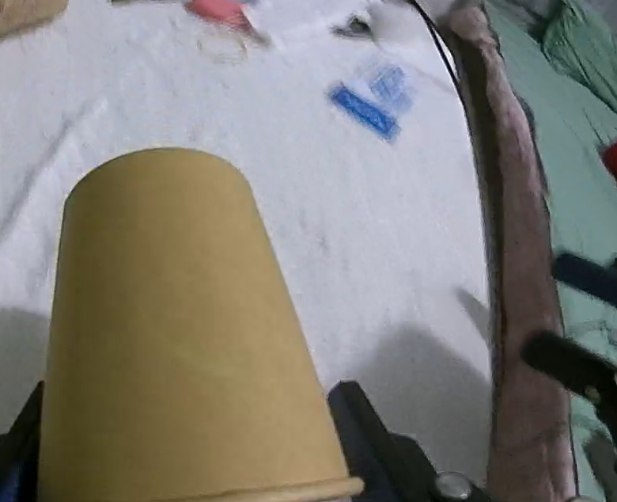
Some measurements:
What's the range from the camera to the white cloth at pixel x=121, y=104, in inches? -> 10.5 in
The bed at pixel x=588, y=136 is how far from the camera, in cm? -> 136.9 cm
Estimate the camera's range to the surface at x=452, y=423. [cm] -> 23.2 cm
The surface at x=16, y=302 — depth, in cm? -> 17.9 cm
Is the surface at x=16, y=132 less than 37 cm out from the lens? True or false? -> true
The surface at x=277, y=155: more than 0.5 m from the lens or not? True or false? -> false
